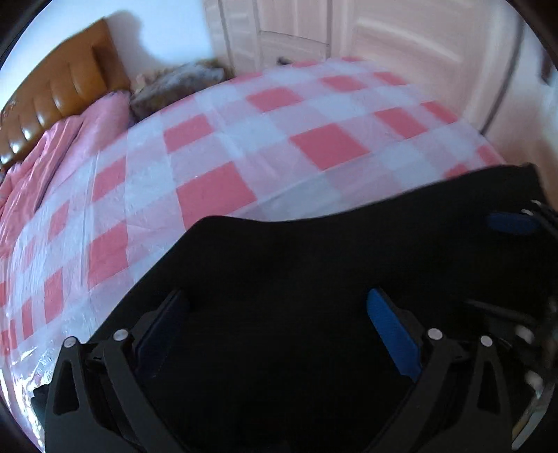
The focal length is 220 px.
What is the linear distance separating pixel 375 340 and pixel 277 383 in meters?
0.054

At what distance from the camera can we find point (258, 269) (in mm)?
111

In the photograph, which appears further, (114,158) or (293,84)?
(293,84)

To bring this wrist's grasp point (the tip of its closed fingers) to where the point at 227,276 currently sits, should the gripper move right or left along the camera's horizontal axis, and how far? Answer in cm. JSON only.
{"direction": "left", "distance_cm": 2.6}

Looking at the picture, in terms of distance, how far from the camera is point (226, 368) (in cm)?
8.9

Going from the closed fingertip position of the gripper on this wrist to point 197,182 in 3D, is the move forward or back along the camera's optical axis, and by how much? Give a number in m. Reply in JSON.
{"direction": "forward", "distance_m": 0.041}

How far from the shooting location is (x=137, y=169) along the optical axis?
190 mm

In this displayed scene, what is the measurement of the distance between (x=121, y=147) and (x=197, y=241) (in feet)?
0.758

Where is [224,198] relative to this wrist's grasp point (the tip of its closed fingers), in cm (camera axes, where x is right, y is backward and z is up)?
(-4.2, -3.1, 5.9)

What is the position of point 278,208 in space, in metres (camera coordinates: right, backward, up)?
(0.000, -0.153, 0.015)

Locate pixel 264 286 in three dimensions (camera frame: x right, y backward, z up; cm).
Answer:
(-0.7, -10.9, -3.0)

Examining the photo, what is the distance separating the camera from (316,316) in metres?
0.100

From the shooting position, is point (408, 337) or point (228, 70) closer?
point (408, 337)

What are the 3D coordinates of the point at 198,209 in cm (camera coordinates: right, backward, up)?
(-6.2, -15.9, 1.6)

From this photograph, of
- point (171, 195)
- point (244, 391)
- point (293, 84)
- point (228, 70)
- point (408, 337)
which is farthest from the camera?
point (228, 70)

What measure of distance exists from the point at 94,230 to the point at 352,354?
24.2 centimetres

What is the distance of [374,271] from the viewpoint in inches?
4.21

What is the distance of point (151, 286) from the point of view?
0.331ft

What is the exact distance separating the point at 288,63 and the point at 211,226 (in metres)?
0.690

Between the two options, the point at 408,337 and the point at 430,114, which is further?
the point at 430,114

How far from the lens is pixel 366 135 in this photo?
0.620 ft

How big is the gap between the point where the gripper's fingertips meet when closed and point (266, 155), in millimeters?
112

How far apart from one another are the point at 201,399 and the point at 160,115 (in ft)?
1.066

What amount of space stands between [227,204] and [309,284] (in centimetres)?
8.8

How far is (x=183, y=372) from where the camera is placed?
0.281 feet

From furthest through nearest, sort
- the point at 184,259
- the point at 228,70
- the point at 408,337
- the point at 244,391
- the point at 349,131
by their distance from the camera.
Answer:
the point at 228,70, the point at 349,131, the point at 184,259, the point at 244,391, the point at 408,337

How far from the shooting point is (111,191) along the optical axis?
0.180 m
